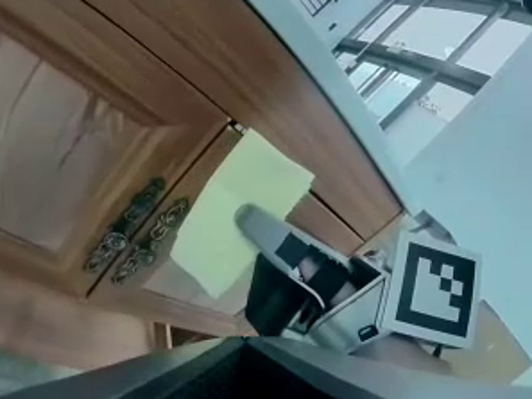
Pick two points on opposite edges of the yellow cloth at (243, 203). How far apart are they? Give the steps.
Physical size ≈ 13.7 cm
Edge pixels: (190, 273), (282, 154)
Size in pixels = √((282 − 190)² + (273 − 154)²) = 150 px
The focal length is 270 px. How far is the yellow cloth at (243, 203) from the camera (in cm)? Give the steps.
Depth = focal length × physical size ÷ size in pixels = 270 × 13.7 ÷ 150 = 24.7 cm
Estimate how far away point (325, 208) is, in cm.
30.7
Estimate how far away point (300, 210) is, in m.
0.299
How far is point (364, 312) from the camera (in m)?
0.154
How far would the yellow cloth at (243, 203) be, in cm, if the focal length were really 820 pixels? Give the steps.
Depth = focal length × physical size ÷ size in pixels = 820 × 13.7 ÷ 150 = 74.9 cm
